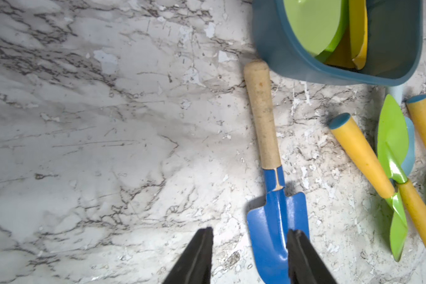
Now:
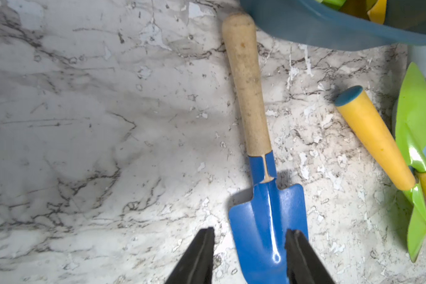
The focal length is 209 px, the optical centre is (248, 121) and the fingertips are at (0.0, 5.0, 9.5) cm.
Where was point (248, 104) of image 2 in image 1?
[264, 129]
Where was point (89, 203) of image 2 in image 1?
[142, 206]
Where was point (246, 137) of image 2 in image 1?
[262, 154]
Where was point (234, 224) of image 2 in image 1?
[251, 225]
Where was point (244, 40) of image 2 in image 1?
[262, 81]
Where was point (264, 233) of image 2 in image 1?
[274, 234]
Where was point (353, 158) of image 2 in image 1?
[344, 171]
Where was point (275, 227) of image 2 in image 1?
[283, 228]
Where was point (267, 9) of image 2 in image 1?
[277, 57]
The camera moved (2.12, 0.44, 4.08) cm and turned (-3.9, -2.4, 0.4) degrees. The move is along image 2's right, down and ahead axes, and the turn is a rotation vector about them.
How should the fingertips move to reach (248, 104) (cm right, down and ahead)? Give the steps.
Match in image 1: (264, 129)
Lens distortion: small
Without the rotation = (264, 129) rotated by (3.9, 2.4, -0.4) degrees = (273, 115)
Shift in x = 273 - 248 = 25 px
Pixels from centre = 273 - 248 = 25 px
Depth = (focal length · move right - pixels from centre · move ahead) / shift = (209 · 2.12 - 25 · 4.08) / 25 = (443.08 - 102) / 25 = 341.08 / 25 = 13.6 cm
Right of the camera = (x - centre x) · depth / focal length = (248 - 248) · 13.6 / 209 = 0.0 cm
Down from the camera = (y - centre y) · depth / focal length = (104 - 121) · 13.6 / 209 = -1.1 cm
From the fingertips = (right, down, depth) - fingertips = (0.0, -1.1, 13.6) - (0.0, 5.0, 9.5) = (0.0, -6.1, 4.1) cm
Would the fingertips close on that exact spot? no
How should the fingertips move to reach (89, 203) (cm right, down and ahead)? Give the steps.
Match in image 1: (142, 206)
Lens distortion: small
Without the rotation = (142, 206) rotated by (3.9, 2.4, -0.4) degrees = (156, 189)
Shift in x = 156 - 89 = 67 px
Pixels from centre = 156 - 248 = -92 px
Depth = (focal length · move right - pixels from centre · move ahead) / shift = (209 · 2.12 - (-92) · 4.08) / 67 = (443.08 - (-375.36)) / 67 = 818.44 / 67 = 12.2 cm
Right of the camera ≈ -9.3 cm
Down from the camera ≈ 4.5 cm
From the fingertips = (right, down, depth) - fingertips = (-9.3, 4.5, 12.2) - (0.0, 5.0, 9.5) = (-9.3, -0.5, 2.7) cm
Would the fingertips close on that exact spot? no
